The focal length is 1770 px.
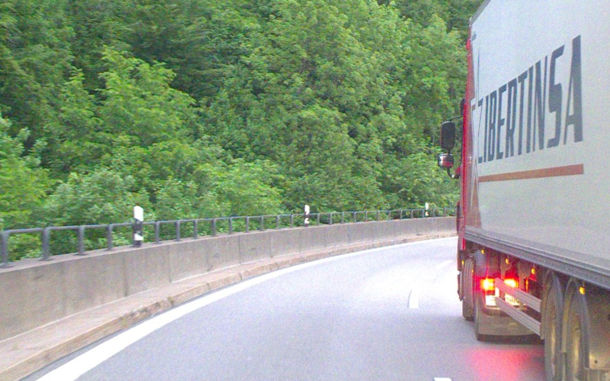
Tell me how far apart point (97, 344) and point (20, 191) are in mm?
52016

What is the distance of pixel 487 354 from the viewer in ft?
62.6

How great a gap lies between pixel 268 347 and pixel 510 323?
8.74 ft

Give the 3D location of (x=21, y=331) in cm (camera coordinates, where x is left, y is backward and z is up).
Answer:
(292, -1814, -144)

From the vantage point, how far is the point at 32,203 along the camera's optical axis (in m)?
69.7

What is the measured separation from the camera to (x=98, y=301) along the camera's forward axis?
2292cm

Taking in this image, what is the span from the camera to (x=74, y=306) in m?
21.2

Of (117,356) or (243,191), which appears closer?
(117,356)

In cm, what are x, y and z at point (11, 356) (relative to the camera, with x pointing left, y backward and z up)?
(269, -1619, -152)

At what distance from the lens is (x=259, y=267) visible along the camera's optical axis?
1519 inches

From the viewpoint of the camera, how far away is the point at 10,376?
14.1 metres

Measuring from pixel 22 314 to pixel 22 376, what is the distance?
148 inches

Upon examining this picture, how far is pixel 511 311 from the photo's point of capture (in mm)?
19372

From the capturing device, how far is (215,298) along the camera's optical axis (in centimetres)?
2928

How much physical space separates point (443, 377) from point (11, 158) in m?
59.4

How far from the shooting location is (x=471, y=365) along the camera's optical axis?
17474mm

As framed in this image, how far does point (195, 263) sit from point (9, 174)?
3797 centimetres

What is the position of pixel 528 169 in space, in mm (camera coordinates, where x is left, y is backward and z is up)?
(-2105, -16701, 196)

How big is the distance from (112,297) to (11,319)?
654cm
